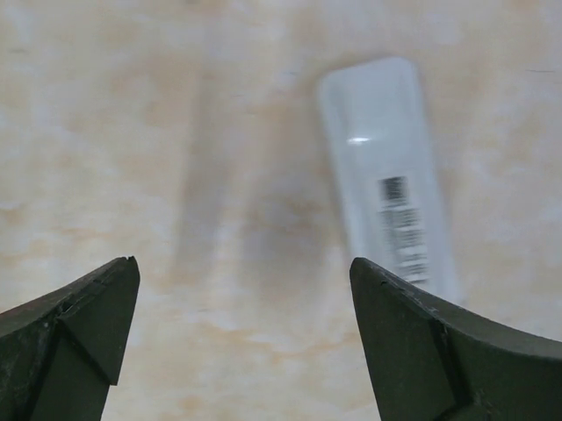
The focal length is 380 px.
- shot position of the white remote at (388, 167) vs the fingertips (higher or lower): Higher.
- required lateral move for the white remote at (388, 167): Right.
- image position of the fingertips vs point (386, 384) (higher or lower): Higher.
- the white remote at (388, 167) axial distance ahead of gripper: 6.9 cm.
